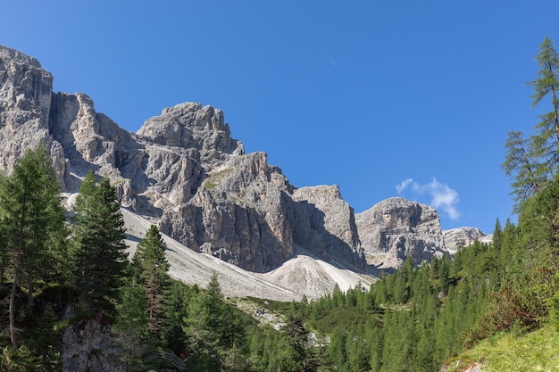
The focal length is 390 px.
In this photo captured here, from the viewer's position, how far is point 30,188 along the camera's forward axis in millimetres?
28516

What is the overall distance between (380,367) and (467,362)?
63.1m

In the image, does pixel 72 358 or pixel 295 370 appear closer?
pixel 72 358

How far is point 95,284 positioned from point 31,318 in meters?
5.56

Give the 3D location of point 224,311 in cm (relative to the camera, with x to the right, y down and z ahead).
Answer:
(-738, 1692, 5294)

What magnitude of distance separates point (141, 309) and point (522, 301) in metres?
28.4

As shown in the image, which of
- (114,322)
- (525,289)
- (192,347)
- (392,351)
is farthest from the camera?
(392,351)

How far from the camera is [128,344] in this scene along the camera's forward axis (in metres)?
31.4

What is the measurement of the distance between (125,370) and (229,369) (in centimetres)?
1443

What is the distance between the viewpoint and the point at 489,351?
65.8 feet

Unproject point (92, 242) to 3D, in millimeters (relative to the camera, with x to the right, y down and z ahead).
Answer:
(-16549, 4977, 34844)

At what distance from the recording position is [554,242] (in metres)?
32.8

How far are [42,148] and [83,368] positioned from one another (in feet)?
68.3

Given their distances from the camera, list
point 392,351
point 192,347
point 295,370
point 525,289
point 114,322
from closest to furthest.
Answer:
point 525,289
point 114,322
point 192,347
point 295,370
point 392,351

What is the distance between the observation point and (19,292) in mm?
31062

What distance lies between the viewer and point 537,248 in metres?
34.3

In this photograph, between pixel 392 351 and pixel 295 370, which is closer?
pixel 295 370

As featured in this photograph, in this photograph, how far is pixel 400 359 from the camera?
66062mm

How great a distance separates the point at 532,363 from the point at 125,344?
92.2ft

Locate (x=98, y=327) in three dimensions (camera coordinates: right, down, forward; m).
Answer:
(-14.81, 11.63, 32.25)

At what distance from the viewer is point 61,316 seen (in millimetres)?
32438

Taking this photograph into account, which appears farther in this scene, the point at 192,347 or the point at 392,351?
the point at 392,351

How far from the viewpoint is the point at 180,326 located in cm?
4700
